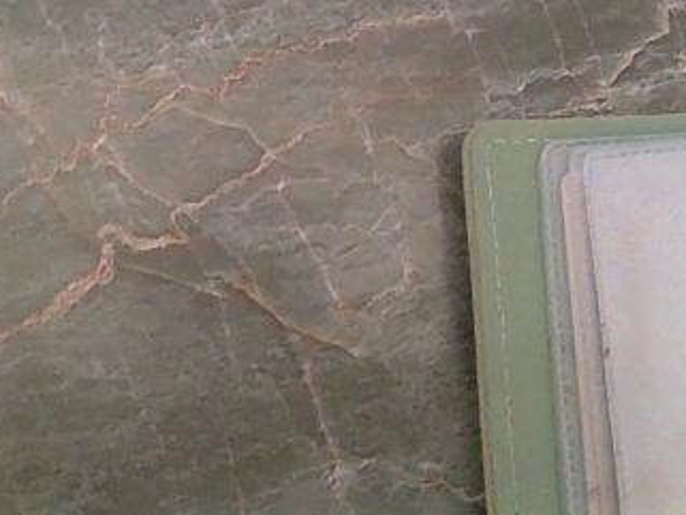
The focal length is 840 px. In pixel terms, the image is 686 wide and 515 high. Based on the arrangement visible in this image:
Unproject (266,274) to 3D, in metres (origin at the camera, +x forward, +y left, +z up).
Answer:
(0.140, 0.013, -0.003)

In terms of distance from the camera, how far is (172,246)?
0.138 metres

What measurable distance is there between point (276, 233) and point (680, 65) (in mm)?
79

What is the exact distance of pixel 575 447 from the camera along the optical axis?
0.147m

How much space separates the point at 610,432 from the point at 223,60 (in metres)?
0.091

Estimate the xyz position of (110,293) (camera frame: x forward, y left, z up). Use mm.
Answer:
(137, 38, -6)

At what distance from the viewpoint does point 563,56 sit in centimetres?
14.8

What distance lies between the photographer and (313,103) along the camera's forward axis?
0.142 meters

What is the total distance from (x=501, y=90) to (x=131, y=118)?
0.064 meters

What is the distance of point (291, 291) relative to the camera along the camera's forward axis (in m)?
0.141

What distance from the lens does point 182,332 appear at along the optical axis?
138 mm

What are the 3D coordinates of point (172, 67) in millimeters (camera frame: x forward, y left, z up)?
(138, 29, 32)

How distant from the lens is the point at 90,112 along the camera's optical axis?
13.7 centimetres

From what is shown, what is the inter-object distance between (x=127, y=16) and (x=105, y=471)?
75 millimetres

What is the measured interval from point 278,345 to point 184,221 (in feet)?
0.084

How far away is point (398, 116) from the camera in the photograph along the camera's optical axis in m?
0.144

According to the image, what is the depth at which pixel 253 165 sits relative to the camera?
140 millimetres

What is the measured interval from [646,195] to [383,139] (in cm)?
4.7
